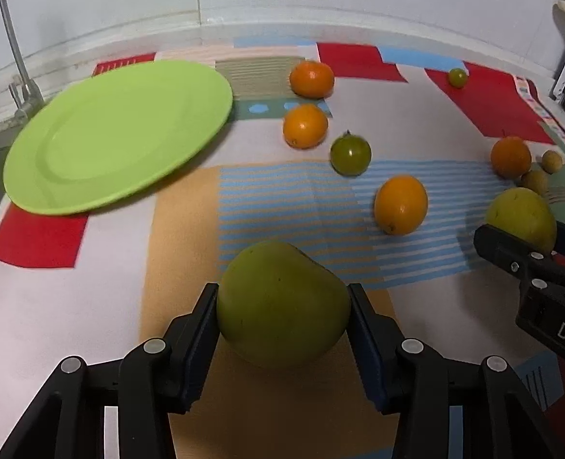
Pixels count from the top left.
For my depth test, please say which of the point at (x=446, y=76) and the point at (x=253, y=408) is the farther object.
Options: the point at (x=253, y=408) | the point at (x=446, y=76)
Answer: the point at (x=446, y=76)
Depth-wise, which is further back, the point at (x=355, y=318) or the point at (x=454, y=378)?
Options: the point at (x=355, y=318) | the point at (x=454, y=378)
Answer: the point at (x=355, y=318)
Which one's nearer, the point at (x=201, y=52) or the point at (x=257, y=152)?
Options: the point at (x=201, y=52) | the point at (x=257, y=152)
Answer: the point at (x=257, y=152)
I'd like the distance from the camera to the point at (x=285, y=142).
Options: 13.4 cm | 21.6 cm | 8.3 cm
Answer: 21.6 cm
